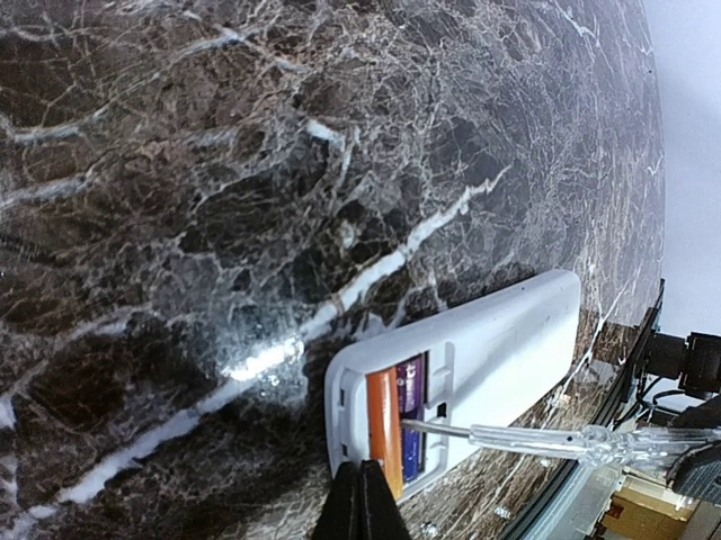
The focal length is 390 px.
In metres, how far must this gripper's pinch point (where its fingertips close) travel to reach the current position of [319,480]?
0.02

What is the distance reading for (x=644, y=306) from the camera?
0.41 m

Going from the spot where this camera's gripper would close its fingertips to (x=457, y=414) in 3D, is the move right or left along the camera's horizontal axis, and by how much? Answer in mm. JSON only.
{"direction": "right", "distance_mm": 30}

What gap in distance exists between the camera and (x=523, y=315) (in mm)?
123

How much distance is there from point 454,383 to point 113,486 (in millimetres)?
93

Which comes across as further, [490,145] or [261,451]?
[490,145]

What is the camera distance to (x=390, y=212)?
0.10 meters

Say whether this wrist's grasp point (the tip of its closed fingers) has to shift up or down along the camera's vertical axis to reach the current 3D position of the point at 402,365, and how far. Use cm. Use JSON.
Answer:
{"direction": "up", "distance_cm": 3.1}

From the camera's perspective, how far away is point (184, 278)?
0.07 metres

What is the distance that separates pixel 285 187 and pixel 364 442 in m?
0.07

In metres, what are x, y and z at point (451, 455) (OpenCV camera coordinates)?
(0.032, 0.058, 0.110)

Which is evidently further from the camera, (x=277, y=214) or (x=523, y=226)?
(x=523, y=226)

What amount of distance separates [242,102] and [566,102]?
179 mm

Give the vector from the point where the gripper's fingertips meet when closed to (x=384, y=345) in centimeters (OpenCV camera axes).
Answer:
(0.6, -3.5, 0.3)

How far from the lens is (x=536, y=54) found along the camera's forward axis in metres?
0.15

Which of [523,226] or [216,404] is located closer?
[216,404]

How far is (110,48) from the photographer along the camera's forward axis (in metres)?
0.06

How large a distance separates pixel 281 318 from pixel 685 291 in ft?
2.54

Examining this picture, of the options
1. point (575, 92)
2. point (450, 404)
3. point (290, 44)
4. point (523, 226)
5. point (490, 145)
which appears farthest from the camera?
point (575, 92)

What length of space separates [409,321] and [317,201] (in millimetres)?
48

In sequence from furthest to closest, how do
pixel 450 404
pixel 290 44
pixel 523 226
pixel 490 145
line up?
pixel 523 226 → pixel 490 145 → pixel 450 404 → pixel 290 44

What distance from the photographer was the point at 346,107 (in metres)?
0.09

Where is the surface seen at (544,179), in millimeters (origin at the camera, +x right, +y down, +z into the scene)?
(90, -43, 161)

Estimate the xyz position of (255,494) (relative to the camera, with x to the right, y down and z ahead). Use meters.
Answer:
(-0.025, 0.059, 0.089)

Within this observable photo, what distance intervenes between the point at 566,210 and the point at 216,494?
0.20 metres

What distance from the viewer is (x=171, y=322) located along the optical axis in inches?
2.82

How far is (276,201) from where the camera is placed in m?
0.08
